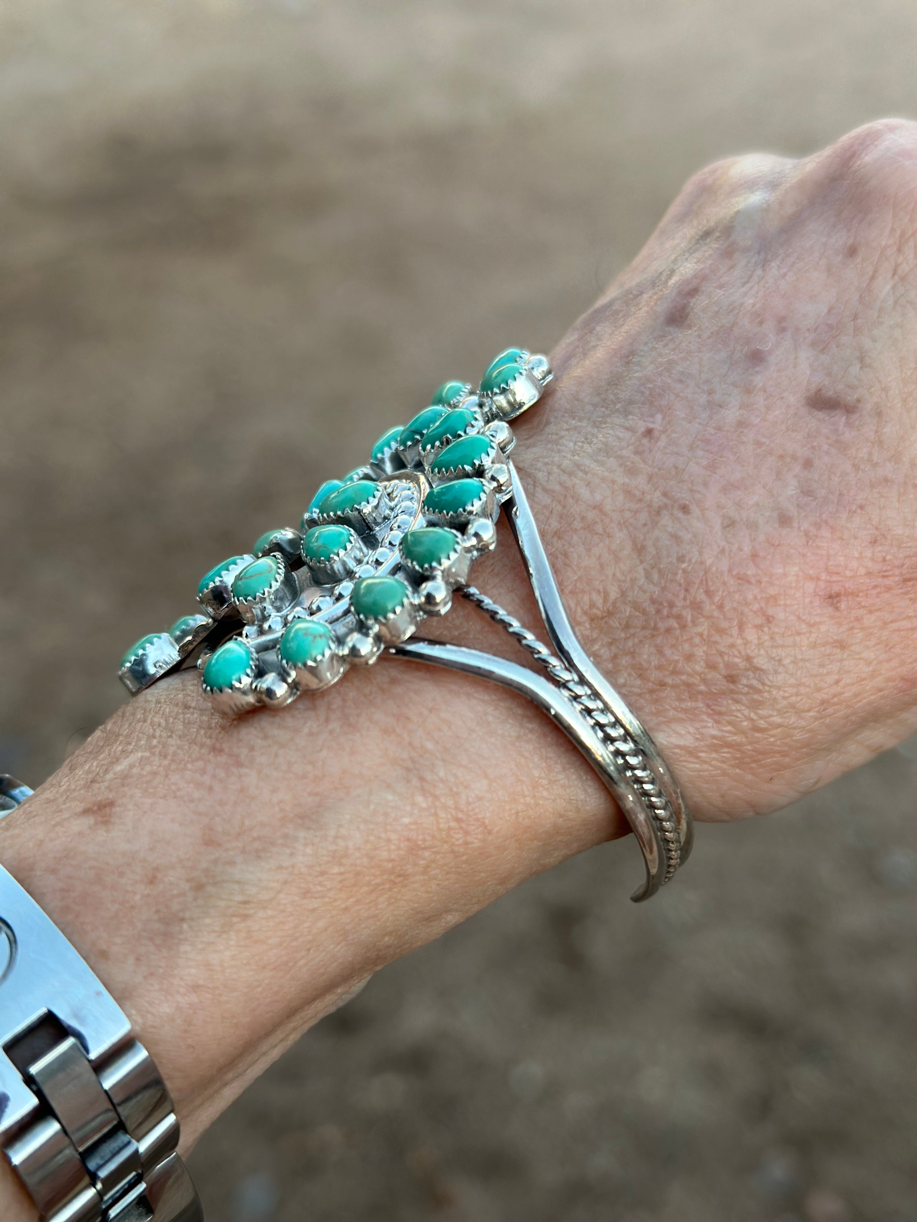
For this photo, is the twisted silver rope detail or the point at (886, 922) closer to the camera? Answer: twisted silver rope detail
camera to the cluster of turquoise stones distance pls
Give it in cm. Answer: 18.2
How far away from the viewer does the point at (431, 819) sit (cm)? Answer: 17.8
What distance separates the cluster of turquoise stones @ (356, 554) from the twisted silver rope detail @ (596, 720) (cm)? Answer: 3.7
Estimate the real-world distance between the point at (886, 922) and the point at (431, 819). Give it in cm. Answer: 11.3
